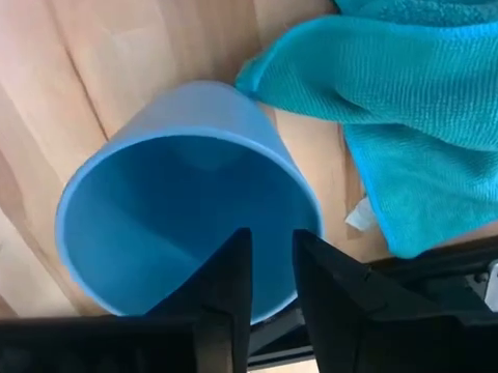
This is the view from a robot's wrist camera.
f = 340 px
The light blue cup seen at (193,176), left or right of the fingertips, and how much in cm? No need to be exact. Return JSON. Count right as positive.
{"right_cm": -4}
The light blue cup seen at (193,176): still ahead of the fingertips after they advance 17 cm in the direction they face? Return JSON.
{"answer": false}
